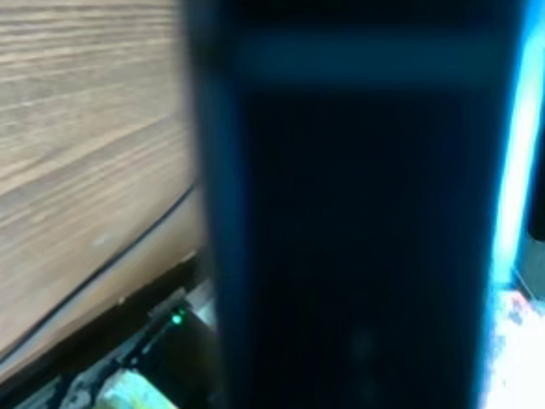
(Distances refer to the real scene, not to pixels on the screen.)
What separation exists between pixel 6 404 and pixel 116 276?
99mm

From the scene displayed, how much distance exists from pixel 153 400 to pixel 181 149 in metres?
0.234

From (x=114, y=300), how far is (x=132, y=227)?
0.092 m

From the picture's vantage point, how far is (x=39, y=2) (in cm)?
19.9

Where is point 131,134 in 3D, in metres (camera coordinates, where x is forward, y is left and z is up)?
(0.308, 0.069, 0.035)

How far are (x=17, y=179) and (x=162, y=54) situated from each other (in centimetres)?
8.1

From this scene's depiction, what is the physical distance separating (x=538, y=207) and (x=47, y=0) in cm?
16.4

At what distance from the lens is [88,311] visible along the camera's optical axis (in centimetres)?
44.1

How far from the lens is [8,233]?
0.931 feet

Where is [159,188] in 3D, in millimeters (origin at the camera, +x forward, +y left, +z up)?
(386, 69, 10)

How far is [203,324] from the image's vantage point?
1.719 feet

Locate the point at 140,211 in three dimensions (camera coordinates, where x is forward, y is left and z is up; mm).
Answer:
(388, 80, -3)

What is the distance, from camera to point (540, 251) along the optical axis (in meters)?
0.153

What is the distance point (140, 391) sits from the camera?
505 mm

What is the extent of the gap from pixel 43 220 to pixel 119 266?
13.2 cm

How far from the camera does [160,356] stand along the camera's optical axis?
1.614ft

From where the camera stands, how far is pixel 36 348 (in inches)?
16.05

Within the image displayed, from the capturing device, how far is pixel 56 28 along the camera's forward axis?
0.701 ft
